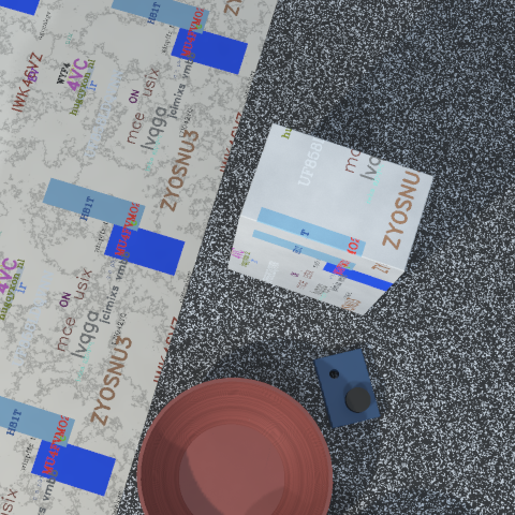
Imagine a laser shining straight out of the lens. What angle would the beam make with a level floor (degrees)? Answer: 76
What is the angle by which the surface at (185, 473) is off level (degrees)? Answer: 1
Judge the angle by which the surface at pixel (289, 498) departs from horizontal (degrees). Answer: 47
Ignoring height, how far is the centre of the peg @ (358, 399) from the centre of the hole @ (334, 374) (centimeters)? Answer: 3.3
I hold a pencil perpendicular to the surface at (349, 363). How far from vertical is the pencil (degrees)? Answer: 0
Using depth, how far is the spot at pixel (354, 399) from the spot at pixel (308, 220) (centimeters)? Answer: 22.5
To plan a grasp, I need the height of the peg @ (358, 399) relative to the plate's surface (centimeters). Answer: 0.8
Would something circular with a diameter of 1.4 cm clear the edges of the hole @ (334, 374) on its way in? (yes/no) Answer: no
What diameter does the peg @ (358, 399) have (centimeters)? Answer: 2.3
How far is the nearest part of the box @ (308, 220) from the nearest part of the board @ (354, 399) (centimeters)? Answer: 3.4
